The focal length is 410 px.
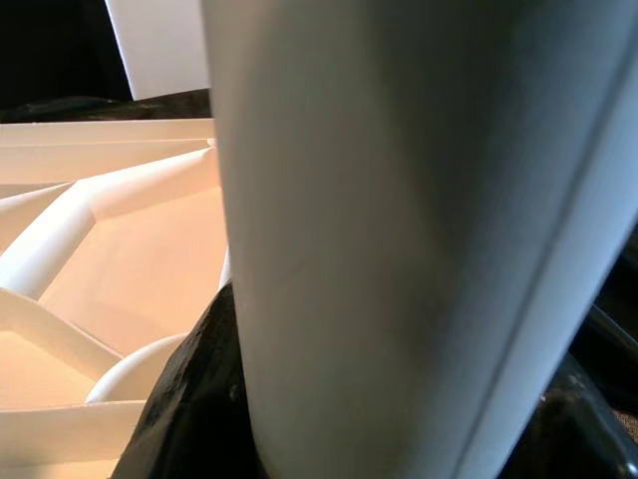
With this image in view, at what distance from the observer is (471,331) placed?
0.173 ft

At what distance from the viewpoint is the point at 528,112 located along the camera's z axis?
4.1 centimetres

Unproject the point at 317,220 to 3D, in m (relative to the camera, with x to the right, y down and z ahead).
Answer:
(0.000, -0.002, 0.051)

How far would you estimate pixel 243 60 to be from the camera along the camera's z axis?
0.163 ft

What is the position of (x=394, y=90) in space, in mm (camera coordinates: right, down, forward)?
(8, -15, 42)

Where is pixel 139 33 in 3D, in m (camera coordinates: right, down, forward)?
(-0.237, -0.266, 0.526)

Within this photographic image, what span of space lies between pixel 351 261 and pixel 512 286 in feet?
0.070

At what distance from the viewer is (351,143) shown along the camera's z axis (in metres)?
0.045

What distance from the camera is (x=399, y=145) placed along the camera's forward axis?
43mm

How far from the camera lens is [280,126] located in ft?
0.159

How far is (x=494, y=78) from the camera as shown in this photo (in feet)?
0.130

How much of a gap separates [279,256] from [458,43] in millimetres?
34

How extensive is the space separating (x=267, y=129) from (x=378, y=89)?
15 millimetres

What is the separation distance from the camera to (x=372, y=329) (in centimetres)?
5.3

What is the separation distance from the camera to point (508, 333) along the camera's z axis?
0.182 ft
